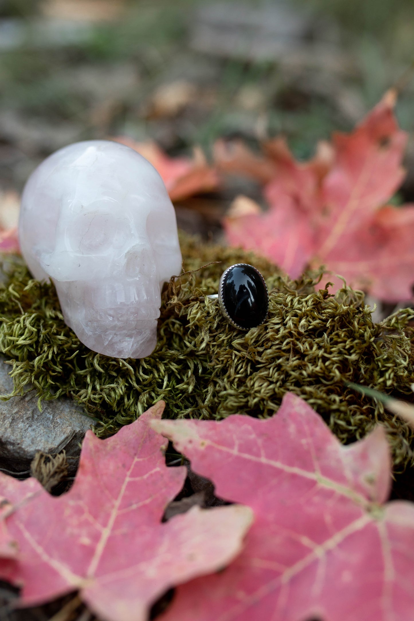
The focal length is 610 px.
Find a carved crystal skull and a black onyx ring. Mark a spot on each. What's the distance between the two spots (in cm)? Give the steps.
Carved crystal skull: at (101, 243), depth ≈ 14.7 cm
Black onyx ring: at (243, 296), depth ≈ 14.6 cm
Offset across the image ≈ 3.6 cm
Depth offset = 14.7 - 14.6 = 0.1 cm
Distance = √(offset across the image² + depth offset²) = √(3.6² + 0.1²) = 3.6 cm
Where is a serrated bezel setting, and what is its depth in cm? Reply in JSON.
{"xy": [222, 296], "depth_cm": 14.7}
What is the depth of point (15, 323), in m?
0.158
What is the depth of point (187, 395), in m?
0.151
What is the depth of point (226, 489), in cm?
12.2
